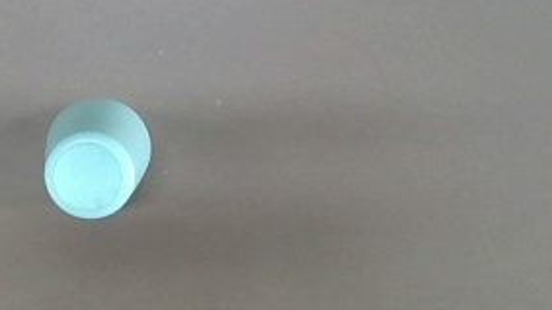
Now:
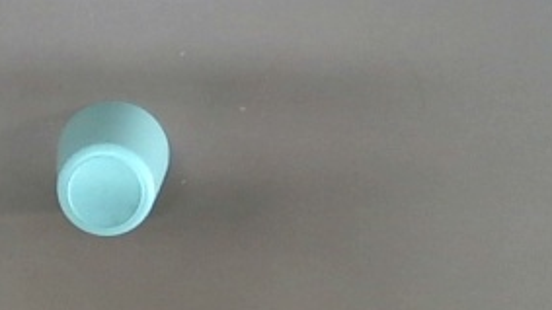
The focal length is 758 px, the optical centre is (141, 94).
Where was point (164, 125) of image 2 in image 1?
[145, 119]
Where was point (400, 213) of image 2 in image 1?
[372, 199]
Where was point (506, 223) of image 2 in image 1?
[472, 206]
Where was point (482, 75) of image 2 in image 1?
[443, 66]
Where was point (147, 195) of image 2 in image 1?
[128, 180]
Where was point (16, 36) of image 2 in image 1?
[6, 39]
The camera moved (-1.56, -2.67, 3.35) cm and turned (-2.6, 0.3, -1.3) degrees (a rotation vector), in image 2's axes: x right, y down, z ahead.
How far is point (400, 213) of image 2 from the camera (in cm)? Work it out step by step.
In image 1: (372, 199)
Lens distortion: small
With the camera's turn undone = (372, 199) rotated by (2.6, -0.3, 1.3) degrees = (364, 169)
Parallax in y = 169 - 213 = -44 px
Pixels from centre = 169 - 94 = 75 px
Depth = (focal length × move down - pixels from centre × move ahead) / parallax = (758 × (-2.67) - 75 × 3.35) / (-44) = (-2023.86 - 251.25) / (-44) = -2275.11 / (-44) = 51.7 cm
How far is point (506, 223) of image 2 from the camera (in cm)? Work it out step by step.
In image 1: (472, 206)
Lens distortion: small
With the camera's turn undone = (472, 206) rotated by (2.6, -0.3, 1.3) degrees = (463, 178)
Parallax in y = 178 - 223 = -45 px
Pixels from centre = 178 - 94 = 84 px
Depth = (focal length × move down - pixels from centre × move ahead) / parallax = (758 × (-2.67) - 84 × 3.35) / (-45) = (-2023.86 - 281.4) / (-45) = -2305.26 / (-45) = 51.2 cm
